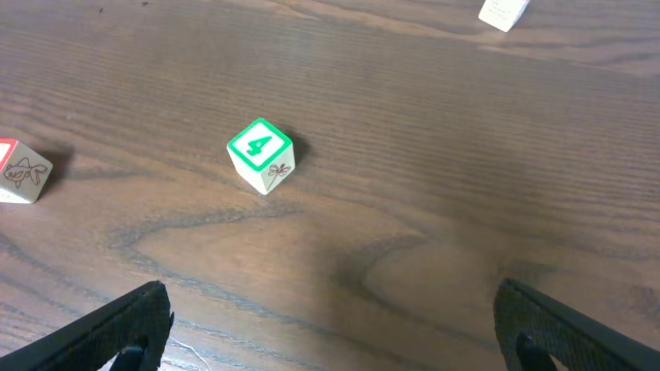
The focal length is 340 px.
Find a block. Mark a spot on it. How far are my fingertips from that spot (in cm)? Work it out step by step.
Where the fingertips would meet: at (326, 306), depth ≈ 9.5 cm
Block: at (260, 148), depth ≈ 19.9 cm
Ahead = object depth - fingertip depth = 19.9 - 9.5 = 10.4 cm
Right of the fingertips ≈ -3.9 cm
Down from the fingertips ≈ -5.6 cm
Distance = √(ahead² + right² + down²) = √(10.4² + (-3.9)² + (-5.6)²) = 12.4 cm
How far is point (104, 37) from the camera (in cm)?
28.0
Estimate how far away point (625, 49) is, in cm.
28.5
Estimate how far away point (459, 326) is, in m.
0.185
